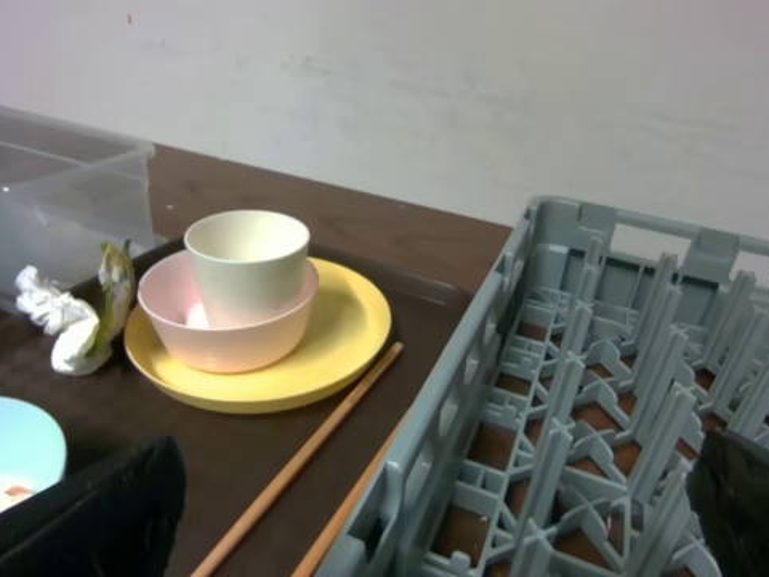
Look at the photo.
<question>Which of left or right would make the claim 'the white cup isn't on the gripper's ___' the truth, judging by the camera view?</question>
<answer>right</answer>
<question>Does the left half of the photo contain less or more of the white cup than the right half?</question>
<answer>more</answer>
